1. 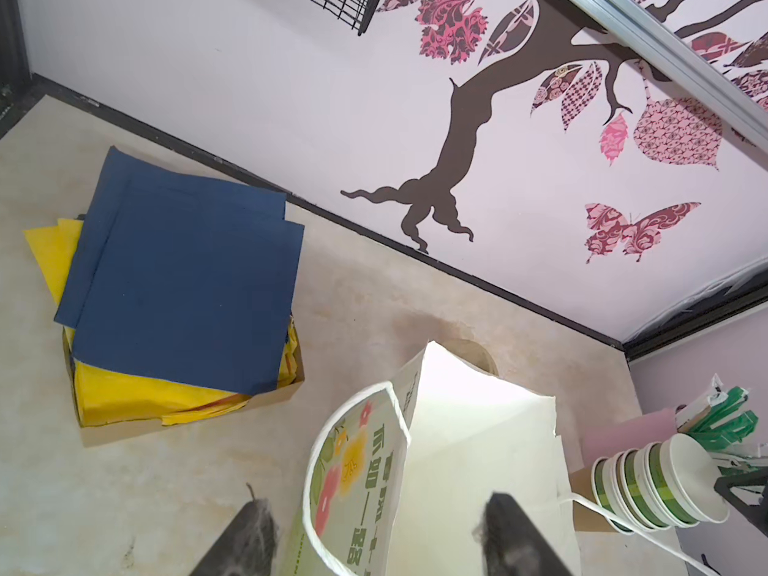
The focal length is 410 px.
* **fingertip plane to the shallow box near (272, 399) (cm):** 29.8
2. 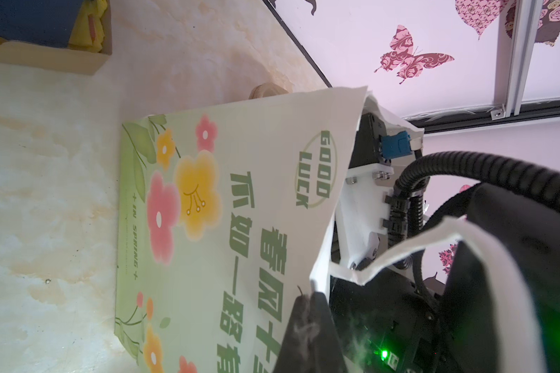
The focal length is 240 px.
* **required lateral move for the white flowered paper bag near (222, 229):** left
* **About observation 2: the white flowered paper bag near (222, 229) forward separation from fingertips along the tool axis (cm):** 4.7
